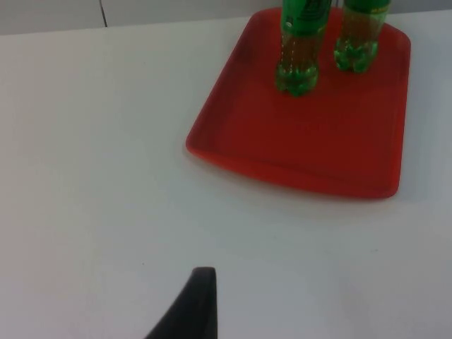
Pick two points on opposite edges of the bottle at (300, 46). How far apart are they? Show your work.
Real span ≈ 4.9 cm
Edges: (281, 44), (319, 48)
Apparent span = √((319 - 281)² + (48 - 44)²) = 38 px
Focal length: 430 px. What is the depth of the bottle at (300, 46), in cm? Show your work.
Depth = focal length × real span / apparent span = 430 × 4.9 / 38 = 55.4 cm
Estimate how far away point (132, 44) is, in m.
0.695
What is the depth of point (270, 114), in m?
0.584
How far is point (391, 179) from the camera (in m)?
0.503
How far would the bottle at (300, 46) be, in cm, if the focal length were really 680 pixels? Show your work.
Depth = focal length × real span / apparent span = 680 × 4.9 / 38 = 87.7 cm
